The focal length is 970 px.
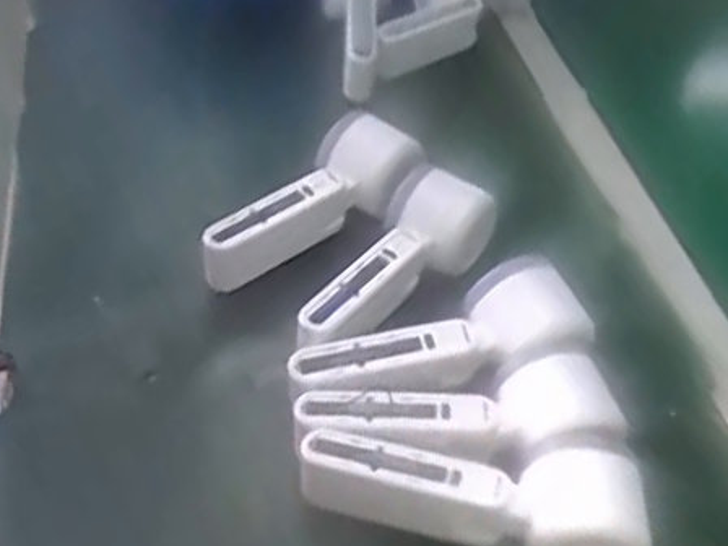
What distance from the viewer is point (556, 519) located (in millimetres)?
443

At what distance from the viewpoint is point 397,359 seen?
50.2 centimetres

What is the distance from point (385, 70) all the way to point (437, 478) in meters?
0.35

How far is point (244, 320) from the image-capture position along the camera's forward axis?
0.57 meters

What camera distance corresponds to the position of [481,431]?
1.581 feet

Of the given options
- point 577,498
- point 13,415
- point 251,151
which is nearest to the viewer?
point 577,498

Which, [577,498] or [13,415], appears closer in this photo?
[577,498]

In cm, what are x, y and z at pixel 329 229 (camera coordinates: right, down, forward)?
(-2.1, -2.6, 59.5)

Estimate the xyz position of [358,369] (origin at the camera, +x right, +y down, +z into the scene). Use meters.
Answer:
(-0.003, 0.049, 0.496)

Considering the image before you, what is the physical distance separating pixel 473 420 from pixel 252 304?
0.16m

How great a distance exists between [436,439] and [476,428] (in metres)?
0.02

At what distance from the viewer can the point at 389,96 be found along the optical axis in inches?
27.91

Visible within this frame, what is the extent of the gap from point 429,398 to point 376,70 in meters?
0.31

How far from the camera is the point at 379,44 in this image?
702 millimetres

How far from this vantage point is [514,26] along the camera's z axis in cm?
80.9

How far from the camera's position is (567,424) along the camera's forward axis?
1.573 feet

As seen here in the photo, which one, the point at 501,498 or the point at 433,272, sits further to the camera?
the point at 433,272

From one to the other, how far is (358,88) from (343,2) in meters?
0.09

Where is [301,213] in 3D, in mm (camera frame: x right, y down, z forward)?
(-37, -35, 578)

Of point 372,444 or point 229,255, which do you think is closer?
point 372,444

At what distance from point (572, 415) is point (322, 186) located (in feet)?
0.67

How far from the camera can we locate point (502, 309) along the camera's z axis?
52.0 cm

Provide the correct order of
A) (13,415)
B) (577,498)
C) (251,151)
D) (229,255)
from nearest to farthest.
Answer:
(577,498), (13,415), (229,255), (251,151)
